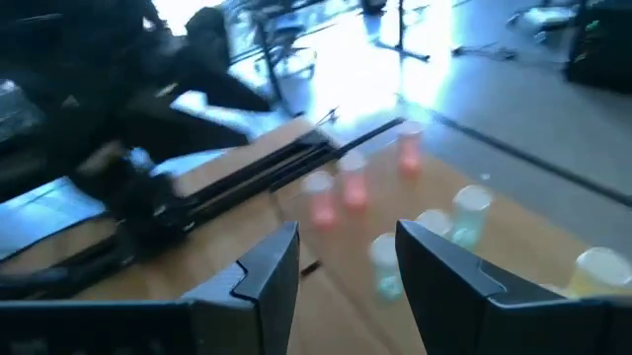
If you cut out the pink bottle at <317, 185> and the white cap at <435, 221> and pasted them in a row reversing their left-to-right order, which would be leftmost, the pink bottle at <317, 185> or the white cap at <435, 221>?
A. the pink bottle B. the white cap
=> B
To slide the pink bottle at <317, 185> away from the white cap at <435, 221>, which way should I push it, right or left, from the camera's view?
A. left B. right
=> A
